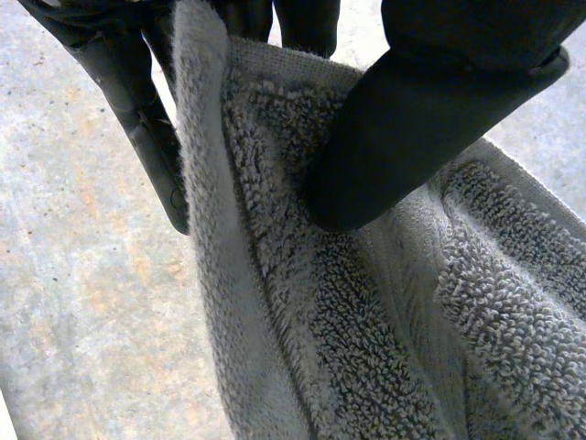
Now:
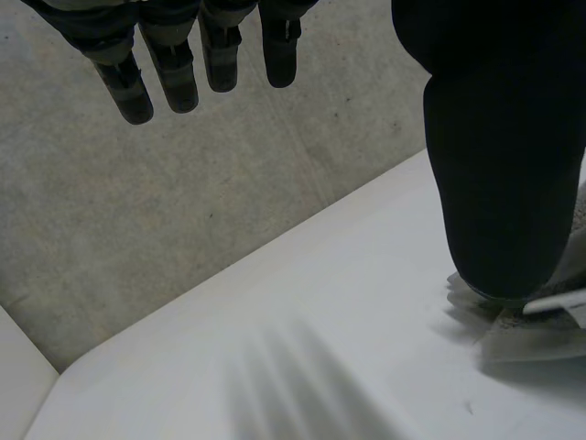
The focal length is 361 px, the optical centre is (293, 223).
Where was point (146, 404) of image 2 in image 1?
out of view
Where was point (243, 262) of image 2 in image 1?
out of view
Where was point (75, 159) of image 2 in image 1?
[143, 352]
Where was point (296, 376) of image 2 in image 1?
out of view
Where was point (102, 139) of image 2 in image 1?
[170, 335]
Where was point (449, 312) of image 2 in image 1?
out of view
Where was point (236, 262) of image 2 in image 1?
out of view
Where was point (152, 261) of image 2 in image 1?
out of view
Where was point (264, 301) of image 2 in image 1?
out of view
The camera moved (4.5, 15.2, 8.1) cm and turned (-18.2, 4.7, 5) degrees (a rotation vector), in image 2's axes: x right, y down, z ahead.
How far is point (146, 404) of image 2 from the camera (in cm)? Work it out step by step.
Same point in image 1: out of view, so can't triangulate
Depth by eye ≈ 37.0 cm
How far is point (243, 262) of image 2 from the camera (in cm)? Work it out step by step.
Same point in image 1: out of view, so can't triangulate
Depth by eye ≈ 65.9 cm
